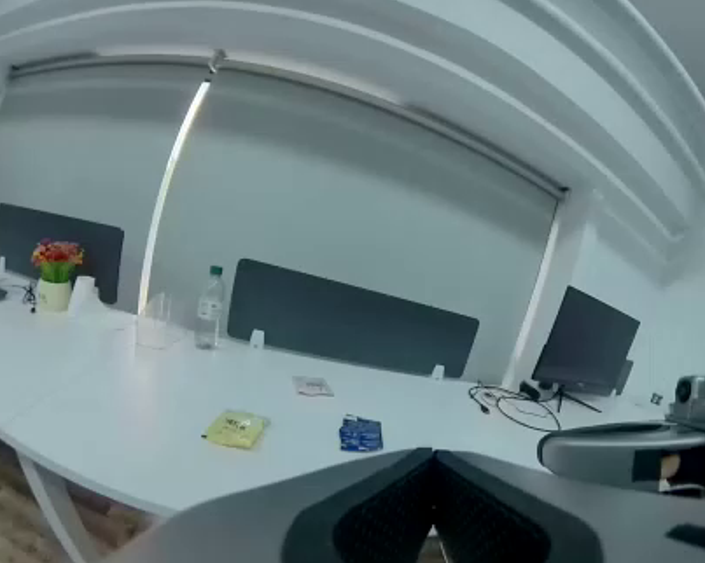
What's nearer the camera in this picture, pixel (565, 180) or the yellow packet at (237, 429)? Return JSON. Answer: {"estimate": "yellow packet at (237, 429)"}
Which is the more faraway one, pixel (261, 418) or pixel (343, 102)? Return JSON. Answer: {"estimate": "pixel (343, 102)"}
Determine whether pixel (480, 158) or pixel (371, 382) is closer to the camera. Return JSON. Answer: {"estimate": "pixel (371, 382)"}
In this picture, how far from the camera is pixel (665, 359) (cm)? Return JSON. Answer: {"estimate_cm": 82.6}
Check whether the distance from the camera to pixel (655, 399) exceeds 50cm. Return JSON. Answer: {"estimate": true}
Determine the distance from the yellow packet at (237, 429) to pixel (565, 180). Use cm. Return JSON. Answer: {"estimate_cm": 159.8}
